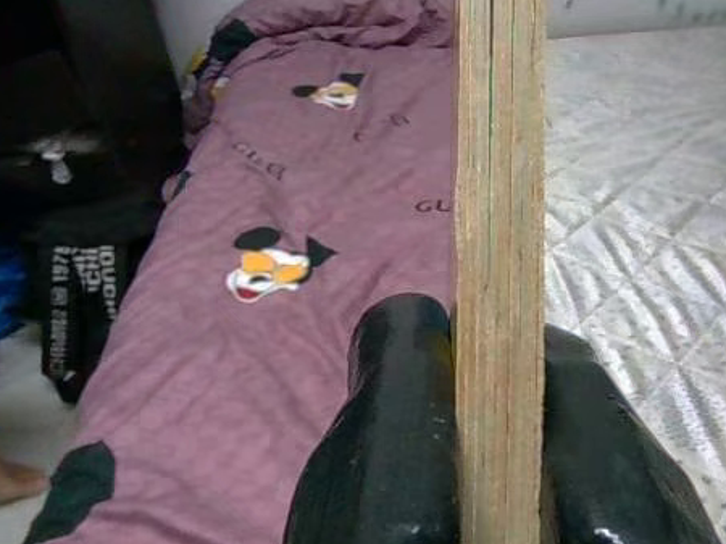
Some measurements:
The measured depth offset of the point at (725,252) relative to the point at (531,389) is 60.5 centimeters.
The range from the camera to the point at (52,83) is 99.9 centimeters.
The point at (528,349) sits 6.4 centimeters from the camera.
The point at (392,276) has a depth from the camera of 67.7 centimeters.
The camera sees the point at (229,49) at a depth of 124.7 centimeters.
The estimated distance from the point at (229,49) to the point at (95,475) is 92.1 centimeters.
